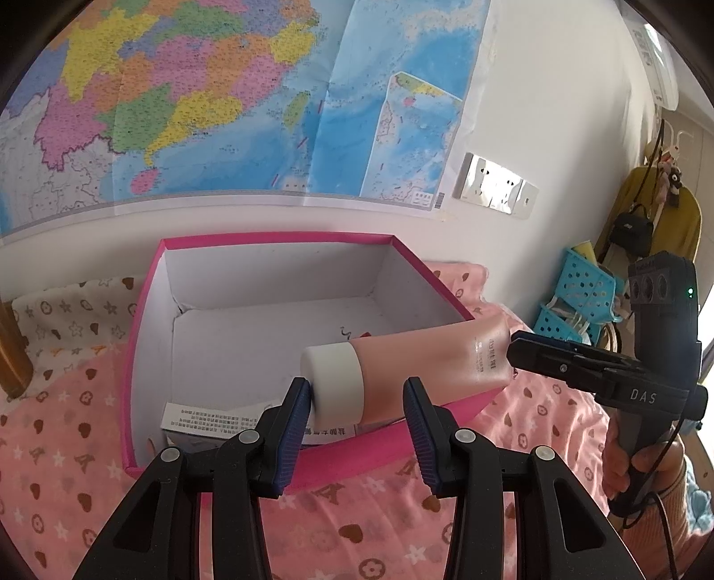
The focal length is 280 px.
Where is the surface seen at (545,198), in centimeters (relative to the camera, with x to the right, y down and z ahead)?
(44.4, -27.4, 49.7)

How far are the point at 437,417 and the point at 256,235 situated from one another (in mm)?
266

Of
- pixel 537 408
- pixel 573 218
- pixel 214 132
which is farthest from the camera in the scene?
pixel 573 218

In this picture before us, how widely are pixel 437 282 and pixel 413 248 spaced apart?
16.5 cm

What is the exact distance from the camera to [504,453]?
0.071m

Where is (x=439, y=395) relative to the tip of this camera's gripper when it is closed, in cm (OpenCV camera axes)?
(4.6, 1.1, 1.4)

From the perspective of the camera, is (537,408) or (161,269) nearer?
(161,269)

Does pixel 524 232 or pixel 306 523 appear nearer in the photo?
pixel 306 523

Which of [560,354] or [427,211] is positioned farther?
[427,211]

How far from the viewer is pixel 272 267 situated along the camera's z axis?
1.027 ft

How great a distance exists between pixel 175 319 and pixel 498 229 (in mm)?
584

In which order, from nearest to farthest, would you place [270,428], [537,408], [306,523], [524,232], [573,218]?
[270,428], [306,523], [537,408], [524,232], [573,218]

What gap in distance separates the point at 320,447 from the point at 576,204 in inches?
35.03

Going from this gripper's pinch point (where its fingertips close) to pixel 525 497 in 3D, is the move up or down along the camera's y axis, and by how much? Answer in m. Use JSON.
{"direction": "down", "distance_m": 0.019}

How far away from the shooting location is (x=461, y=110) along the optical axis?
0.991 feet

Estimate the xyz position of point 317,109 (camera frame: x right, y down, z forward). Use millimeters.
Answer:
(-46, -229, 243)

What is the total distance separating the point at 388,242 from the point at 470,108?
10.09 inches

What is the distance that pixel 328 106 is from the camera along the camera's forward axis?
246mm

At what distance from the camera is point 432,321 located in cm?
30.5

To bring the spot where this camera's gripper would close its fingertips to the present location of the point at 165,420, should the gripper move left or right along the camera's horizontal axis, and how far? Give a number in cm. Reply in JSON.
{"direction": "left", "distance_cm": 10.7}

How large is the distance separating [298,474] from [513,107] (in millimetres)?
583

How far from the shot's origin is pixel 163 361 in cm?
21.1

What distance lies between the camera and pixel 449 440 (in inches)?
2.98

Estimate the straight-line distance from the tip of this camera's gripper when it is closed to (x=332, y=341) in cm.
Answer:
20.0

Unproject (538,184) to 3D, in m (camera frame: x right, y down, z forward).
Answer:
(0.398, -0.285, 0.461)

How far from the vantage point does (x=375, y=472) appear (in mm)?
217

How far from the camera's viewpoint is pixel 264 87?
0.668 feet
